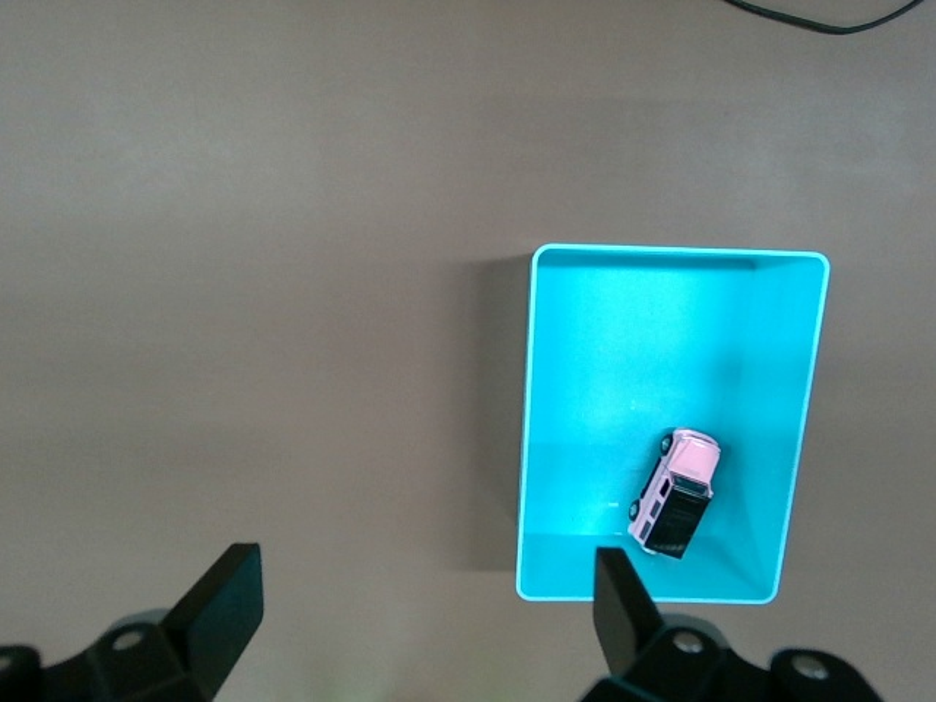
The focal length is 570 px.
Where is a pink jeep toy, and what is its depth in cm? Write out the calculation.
Location: (667, 511)
Edge pixels: (648, 550), (702, 435)
Apparent span = sqrt((702 - 648)^2 + (550 - 435)^2) = 127 px
Real span ≈ 11.9 cm
Distance = focal length * real span / apparent span = 570 * 11.9 / 127 = 53.4 cm
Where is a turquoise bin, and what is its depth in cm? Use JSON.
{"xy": [651, 340], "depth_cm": 53.8}
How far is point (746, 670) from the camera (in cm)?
10.4
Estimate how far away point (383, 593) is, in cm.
60.0
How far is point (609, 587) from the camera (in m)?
0.131
